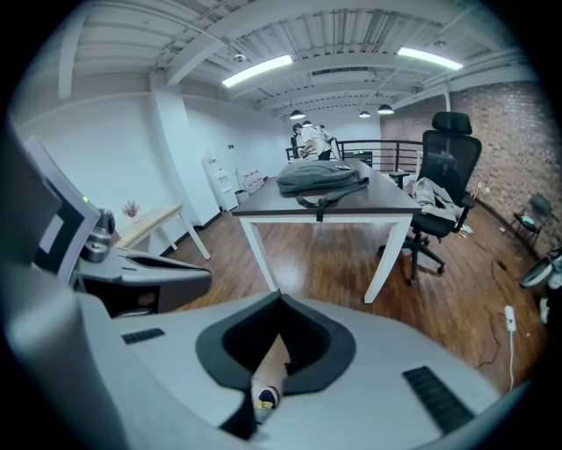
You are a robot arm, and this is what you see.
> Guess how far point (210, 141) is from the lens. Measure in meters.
Point (210, 141) sits about 2.235 m away.
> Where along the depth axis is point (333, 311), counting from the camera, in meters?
Roughly 0.073 m from the viewpoint.
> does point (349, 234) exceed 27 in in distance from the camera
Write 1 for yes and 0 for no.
1
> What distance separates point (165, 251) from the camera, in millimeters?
Depth: 1446 mm.
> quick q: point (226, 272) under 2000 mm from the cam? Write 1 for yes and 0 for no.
1
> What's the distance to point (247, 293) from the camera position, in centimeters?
88.5 cm or so.
